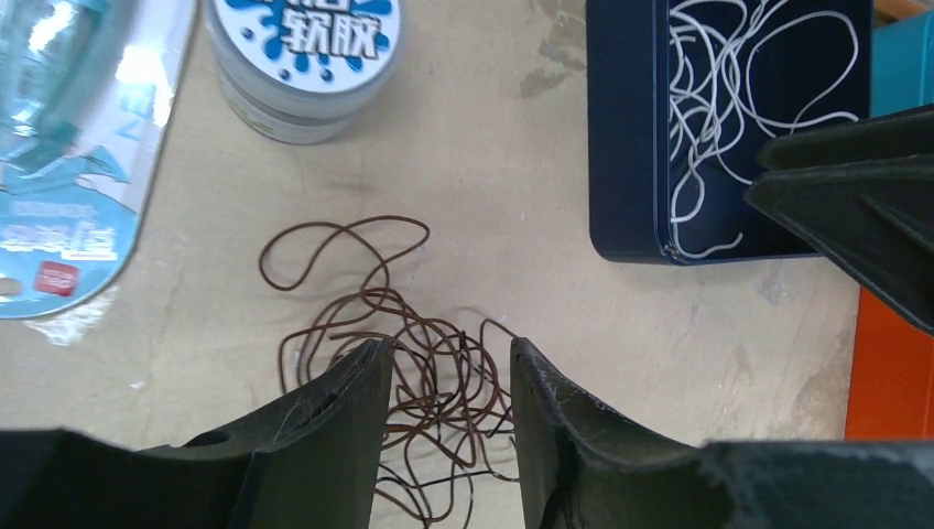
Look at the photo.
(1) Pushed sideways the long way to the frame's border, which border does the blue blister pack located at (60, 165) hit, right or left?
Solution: right
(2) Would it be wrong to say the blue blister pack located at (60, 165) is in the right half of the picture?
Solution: yes
